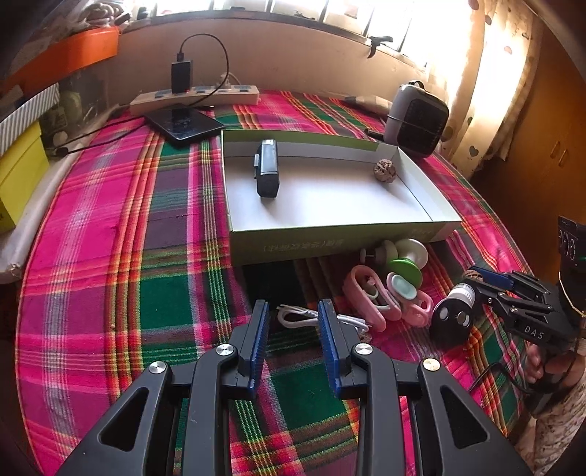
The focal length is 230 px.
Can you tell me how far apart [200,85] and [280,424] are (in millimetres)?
633

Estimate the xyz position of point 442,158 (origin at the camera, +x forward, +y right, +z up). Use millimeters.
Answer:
(441, 373, 226)

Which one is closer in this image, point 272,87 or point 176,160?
point 176,160

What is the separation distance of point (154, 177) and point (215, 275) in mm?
137

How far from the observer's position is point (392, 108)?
30.9 cm

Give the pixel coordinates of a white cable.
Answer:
[311,316]

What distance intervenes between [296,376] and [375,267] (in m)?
0.10

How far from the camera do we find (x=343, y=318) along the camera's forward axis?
13.9 centimetres

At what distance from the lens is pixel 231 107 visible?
33.8cm

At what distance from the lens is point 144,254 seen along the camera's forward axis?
0.14m

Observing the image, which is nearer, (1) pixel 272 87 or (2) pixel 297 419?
(2) pixel 297 419

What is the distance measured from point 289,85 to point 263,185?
1.592 ft

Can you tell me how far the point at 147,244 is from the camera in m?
0.15

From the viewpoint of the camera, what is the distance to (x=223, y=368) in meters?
0.07

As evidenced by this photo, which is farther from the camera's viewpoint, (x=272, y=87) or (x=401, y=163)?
(x=272, y=87)

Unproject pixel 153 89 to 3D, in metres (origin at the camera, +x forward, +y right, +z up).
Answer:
(0.367, -0.338, 0.387)

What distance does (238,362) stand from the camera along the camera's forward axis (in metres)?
0.07

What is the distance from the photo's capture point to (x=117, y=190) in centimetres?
17.4
